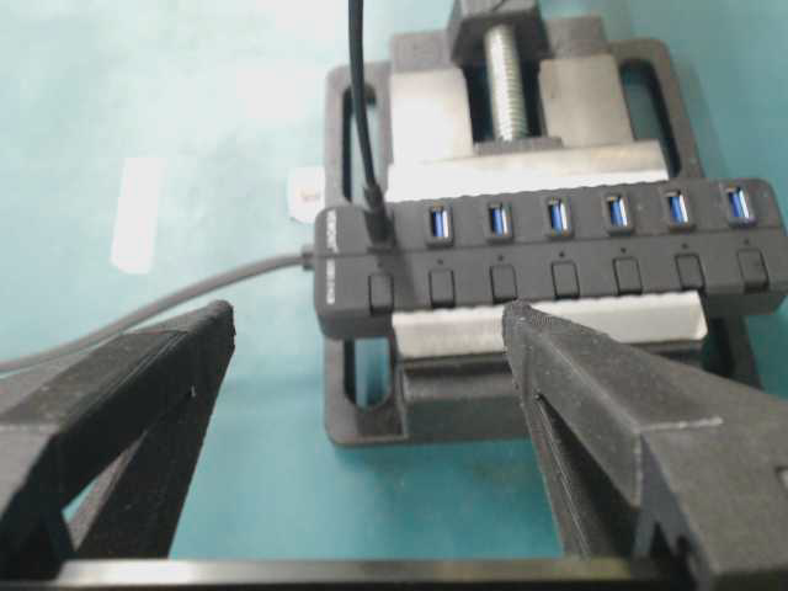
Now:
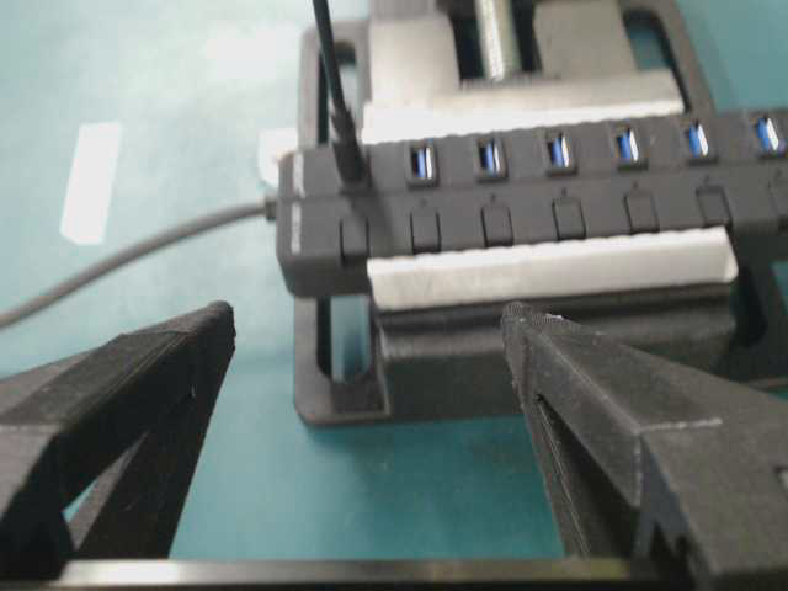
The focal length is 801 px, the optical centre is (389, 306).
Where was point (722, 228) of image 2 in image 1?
[695, 292]
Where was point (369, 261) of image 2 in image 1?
[394, 314]
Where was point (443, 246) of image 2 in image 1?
[457, 302]
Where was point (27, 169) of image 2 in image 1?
[78, 199]
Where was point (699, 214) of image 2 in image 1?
[677, 278]
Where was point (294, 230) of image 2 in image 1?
[329, 285]
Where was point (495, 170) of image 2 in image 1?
[503, 232]
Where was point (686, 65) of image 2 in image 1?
[675, 117]
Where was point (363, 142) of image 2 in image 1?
[388, 201]
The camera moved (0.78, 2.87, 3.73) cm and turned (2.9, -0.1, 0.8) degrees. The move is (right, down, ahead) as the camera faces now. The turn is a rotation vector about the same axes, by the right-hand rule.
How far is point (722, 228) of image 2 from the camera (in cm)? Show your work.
Same point in image 1: (695, 292)
Lens distortion: small
Without the rotation = (695, 292) rotated by (-2.9, 0.1, -0.8) degrees = (697, 328)
Parallax in y = 328 - 228 = 100 px
Pixels from centre = 328 - 306 = 22 px
Depth = (focal length · move down - pixels from centre · move ahead) / parallax = (801 · 2.87 - 22 · 3.73) / 100 = (2298.87 - 82.06) / 100 = 2216.81 / 100 = 22.2 cm
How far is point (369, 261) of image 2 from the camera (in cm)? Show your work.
Same point in image 1: (394, 314)
Lens distortion: small
Without the rotation = (394, 314) rotated by (-2.9, 0.1, -0.8) degrees = (396, 355)
Parallax in y = 355 - 261 = 94 px
Pixels from centre = 355 - 306 = 49 px
Depth = (focal length · move down - pixels from centre · move ahead) / parallax = (801 · 2.87 - 49 · 3.73) / 94 = (2298.87 - 182.77) / 94 = 2116.1 / 94 = 22.5 cm
